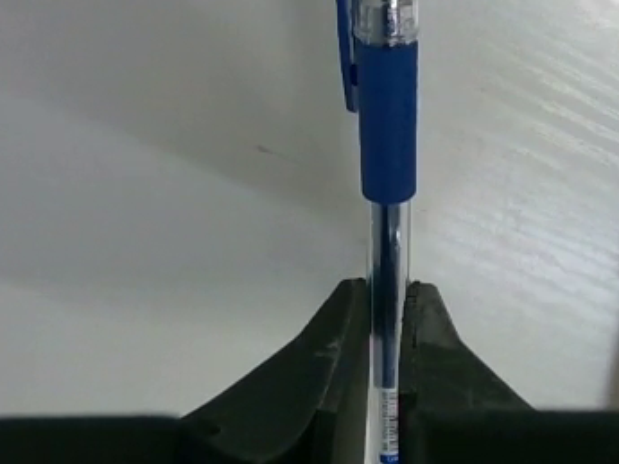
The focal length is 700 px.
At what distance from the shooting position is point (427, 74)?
0.459ft

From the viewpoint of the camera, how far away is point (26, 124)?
0.524ft

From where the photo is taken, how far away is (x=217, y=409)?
0.09 m

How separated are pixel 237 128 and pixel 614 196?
84mm

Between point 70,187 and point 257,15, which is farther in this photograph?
point 70,187

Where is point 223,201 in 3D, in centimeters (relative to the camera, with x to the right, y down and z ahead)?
(-1.9, -0.7, 16.2)

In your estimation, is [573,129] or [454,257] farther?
[454,257]

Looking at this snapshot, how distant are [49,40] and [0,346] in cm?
8.7

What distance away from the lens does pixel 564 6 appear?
0.422ft

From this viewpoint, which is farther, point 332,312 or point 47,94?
point 47,94

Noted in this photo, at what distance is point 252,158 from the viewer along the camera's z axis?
6.14 inches

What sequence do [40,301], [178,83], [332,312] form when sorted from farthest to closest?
1. [40,301]
2. [178,83]
3. [332,312]

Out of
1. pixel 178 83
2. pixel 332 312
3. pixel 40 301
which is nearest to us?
pixel 332 312

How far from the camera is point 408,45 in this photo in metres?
0.11

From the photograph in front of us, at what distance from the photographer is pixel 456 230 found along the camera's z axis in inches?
6.20

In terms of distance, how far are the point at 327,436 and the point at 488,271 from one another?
0.313 ft

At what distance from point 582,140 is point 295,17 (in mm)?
64

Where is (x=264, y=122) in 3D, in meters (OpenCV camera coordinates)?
(-0.009, -0.023, 0.151)

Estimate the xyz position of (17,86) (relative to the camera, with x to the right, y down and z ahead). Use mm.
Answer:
(-60, -30, 155)

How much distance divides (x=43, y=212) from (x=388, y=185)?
90 mm

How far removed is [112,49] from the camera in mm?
148

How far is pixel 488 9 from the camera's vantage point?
0.431 feet
